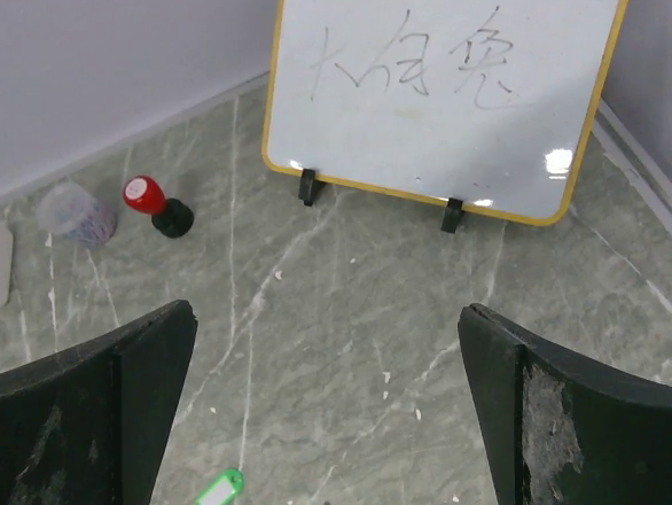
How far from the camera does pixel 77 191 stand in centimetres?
49.6

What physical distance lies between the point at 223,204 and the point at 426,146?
233mm

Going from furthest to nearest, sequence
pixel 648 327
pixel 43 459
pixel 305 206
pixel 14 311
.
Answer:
pixel 14 311, pixel 305 206, pixel 648 327, pixel 43 459

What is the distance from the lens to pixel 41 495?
75mm

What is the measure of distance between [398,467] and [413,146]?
27.8cm

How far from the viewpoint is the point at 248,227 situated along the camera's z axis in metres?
0.486

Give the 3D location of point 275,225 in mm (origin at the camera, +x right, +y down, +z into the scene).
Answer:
(-63, -28, 479)

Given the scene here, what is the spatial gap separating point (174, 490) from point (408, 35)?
45.4 centimetres

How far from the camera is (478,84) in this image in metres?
0.384

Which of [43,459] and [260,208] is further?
[260,208]

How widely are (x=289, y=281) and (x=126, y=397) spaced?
346 mm

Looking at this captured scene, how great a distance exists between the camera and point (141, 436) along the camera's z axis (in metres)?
0.111

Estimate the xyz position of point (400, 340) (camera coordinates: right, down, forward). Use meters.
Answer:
(0.058, 0.078, 0.400)

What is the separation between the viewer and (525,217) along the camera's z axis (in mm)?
388

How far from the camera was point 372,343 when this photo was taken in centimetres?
40.5

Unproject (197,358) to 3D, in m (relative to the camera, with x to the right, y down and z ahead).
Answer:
(-0.135, 0.104, 0.441)

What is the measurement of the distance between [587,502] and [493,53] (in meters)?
0.377

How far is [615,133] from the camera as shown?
0.436m

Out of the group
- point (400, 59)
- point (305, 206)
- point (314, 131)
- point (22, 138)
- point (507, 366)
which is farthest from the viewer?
point (22, 138)

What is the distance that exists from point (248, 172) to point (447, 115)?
23.3cm

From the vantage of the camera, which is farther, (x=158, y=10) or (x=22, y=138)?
(x=22, y=138)

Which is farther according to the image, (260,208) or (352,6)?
(260,208)

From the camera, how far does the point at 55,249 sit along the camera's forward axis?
541mm
